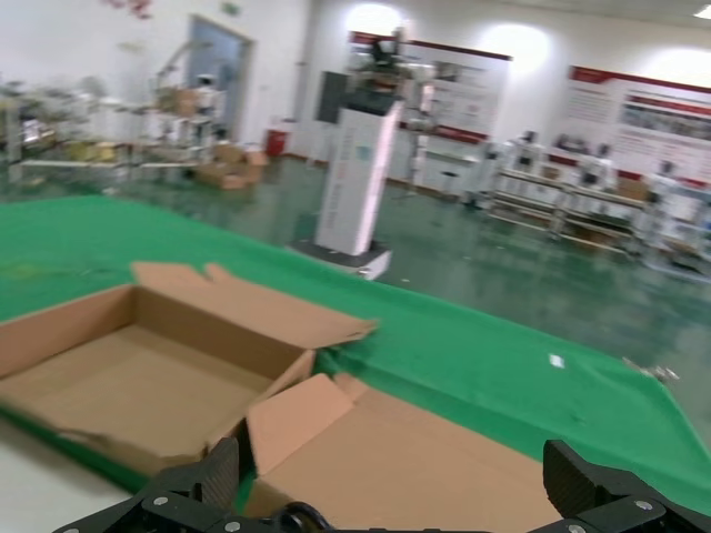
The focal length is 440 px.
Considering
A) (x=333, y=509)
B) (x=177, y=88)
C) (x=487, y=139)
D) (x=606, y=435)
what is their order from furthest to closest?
1. (x=487, y=139)
2. (x=177, y=88)
3. (x=606, y=435)
4. (x=333, y=509)

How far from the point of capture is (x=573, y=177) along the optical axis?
211.56 inches

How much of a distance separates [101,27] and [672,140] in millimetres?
6555

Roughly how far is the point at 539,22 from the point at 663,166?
239.1 cm

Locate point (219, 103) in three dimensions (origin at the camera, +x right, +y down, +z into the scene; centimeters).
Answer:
(-167.3, -200.0, 523.5)

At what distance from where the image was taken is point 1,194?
319.2 centimetres

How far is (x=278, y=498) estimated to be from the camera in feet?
1.01

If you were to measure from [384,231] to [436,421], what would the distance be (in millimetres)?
3904

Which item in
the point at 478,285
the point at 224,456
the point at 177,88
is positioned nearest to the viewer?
the point at 224,456

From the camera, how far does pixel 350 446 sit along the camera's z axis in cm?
39.9

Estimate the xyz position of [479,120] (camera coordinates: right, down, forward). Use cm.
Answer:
(164.4, -201.3, 587.1)

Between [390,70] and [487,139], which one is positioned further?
[487,139]

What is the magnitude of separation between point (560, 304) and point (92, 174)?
171.94 inches

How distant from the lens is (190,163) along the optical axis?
15.944 feet

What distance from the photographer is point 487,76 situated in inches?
225.92

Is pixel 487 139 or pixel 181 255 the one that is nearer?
pixel 181 255

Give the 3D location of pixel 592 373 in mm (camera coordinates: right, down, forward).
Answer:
(357, 159, 657)

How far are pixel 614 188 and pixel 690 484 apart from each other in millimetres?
5644

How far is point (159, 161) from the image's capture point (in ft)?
15.64

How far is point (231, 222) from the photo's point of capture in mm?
3693

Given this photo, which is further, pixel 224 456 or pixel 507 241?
pixel 507 241

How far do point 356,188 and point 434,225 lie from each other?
2510 mm

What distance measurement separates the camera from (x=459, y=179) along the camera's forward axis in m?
6.01
